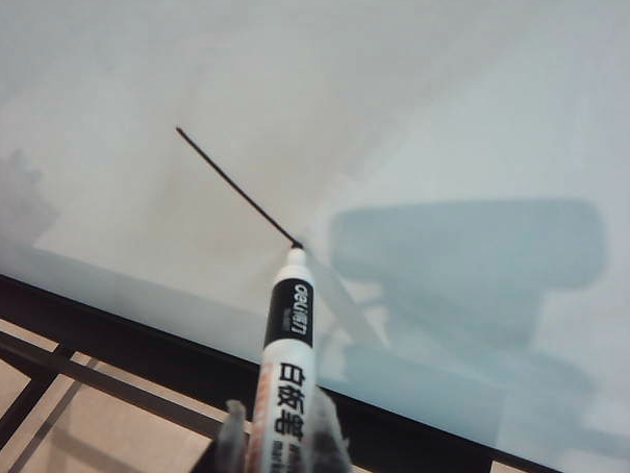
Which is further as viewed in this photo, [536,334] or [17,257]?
[17,257]

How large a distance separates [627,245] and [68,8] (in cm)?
16.6

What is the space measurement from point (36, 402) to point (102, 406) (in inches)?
7.71

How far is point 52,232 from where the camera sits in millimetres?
302

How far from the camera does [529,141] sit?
0.107 meters

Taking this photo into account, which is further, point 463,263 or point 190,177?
point 190,177

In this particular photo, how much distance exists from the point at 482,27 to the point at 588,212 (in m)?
0.053

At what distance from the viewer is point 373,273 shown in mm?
178

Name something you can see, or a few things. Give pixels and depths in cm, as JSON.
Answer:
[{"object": "stroke", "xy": [237, 188], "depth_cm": 17.2}, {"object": "pen", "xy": [287, 375], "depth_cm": 11.0}]

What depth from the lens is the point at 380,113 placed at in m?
0.119

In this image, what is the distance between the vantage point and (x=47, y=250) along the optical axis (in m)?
0.339

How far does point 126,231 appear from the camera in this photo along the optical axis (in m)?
0.249

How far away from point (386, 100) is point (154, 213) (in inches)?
5.47

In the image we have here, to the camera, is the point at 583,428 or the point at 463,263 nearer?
the point at 463,263

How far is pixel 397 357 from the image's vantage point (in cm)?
22.7

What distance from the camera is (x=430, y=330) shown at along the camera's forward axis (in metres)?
0.192

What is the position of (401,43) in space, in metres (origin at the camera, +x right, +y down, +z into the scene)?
(0.019, -0.042, 0.103)

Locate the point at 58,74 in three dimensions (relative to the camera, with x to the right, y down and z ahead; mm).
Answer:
(-89, -56, 167)
